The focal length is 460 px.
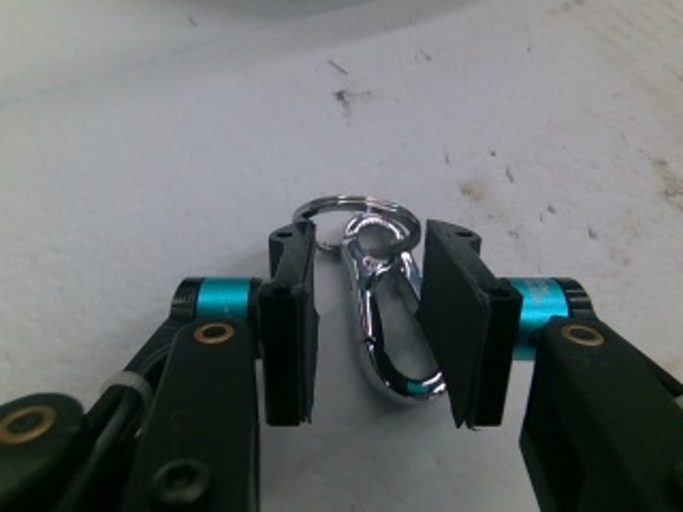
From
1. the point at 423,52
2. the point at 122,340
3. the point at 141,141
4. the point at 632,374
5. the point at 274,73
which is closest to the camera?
the point at 632,374

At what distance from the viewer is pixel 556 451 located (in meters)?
0.070

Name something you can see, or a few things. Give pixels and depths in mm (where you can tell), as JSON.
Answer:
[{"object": "key ring", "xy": [346, 205]}, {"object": "silver carabiner clip", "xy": [387, 321], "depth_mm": 103}]

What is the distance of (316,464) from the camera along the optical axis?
0.098m

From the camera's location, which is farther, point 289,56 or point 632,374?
point 289,56

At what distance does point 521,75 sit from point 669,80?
0.227 feet

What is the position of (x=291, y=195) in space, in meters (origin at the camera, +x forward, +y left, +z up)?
(0.126, 0.014, 0.017)

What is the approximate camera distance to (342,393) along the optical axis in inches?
4.13

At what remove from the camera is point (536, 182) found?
5.81 inches

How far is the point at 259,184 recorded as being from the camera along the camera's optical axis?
126mm

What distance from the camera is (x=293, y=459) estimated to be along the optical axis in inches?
3.82

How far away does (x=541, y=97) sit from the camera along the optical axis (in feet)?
0.555

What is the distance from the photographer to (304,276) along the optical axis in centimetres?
7.9

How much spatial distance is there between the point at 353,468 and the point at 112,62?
0.132 meters

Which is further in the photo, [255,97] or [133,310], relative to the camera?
[255,97]

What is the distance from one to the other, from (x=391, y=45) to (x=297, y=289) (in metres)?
0.125

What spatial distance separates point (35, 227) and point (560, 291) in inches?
4.54

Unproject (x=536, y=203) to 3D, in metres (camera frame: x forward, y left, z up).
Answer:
(0.143, -0.060, 0.016)
